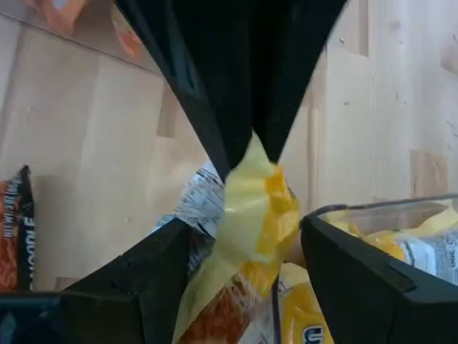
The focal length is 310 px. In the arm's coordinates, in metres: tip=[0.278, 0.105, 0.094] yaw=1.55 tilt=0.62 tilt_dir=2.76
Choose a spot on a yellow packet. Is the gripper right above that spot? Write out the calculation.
Yellow packet: pixel (225, 302)
Going straight down, the gripper lands at: (246, 229)
Offset right in the image ≈ -0.011 m
Offset up in the image ≈ -0.022 m
Image right, in the arm's axes = (cos(yaw), sin(yaw)) = (cos(1.55), sin(1.55)) = (0.021, 1.000)
Image up, in the arm's axes = (-sin(yaw), cos(yaw)) = (-1.000, 0.021)
Move = offset right * image right + offset up * image up = -0.011 * (0.021, 1.000) + (-0.022) * (-1.000, 0.021) = (0.022, -0.011) m
New position = tip + move = (0.278, 0.105) + (0.022, -0.011) = (0.300, 0.094) m
Distance to move = sqrt(0.022^2 + (-0.011)^2) = 0.025 m
Lined up (within 0.02 m)? 0.025 >= 0.02, so no
